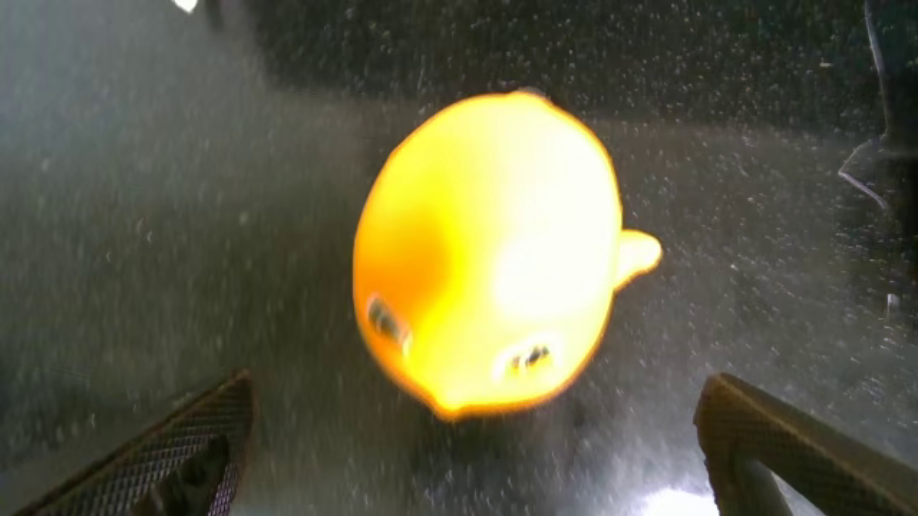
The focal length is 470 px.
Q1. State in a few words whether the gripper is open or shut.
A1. Open

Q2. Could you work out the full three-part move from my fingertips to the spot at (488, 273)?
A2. 7 millimeters right, 37 millimeters up and 2 millimeters forward.

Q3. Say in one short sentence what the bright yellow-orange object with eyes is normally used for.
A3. It looks like a toy, which is normally used for playing.

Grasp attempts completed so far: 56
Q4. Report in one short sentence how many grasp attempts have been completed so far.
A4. 56 grasp attempts have been completed so far.

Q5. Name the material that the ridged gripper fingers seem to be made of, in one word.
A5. Plastic

